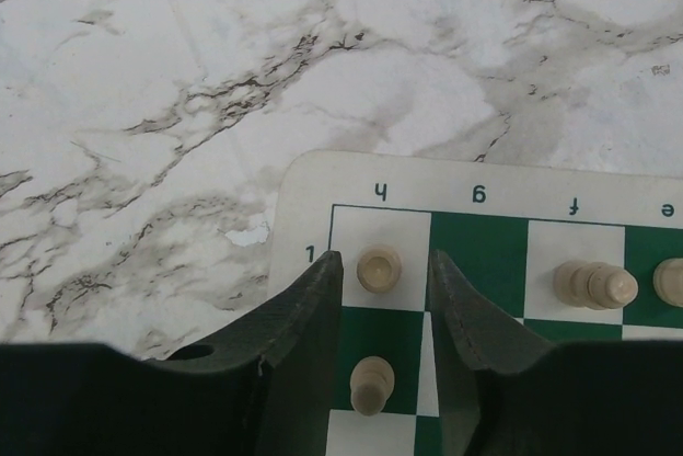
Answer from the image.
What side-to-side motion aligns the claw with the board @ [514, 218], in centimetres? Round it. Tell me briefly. About 5 cm to the right.
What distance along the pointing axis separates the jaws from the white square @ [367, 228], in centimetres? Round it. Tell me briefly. Around 3 cm forward.
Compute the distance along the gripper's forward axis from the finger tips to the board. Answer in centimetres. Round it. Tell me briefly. Close to 3 cm.
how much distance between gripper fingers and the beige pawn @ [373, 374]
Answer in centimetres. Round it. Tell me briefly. The beige pawn @ [373, 374] is 4 cm away.
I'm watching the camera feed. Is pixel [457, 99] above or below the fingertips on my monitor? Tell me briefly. In the image, pixel [457, 99] is above the fingertips.
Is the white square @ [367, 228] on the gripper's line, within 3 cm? Yes
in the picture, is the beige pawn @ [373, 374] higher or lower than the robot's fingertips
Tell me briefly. In the picture, the beige pawn @ [373, 374] appears lower than the robot's fingertips.
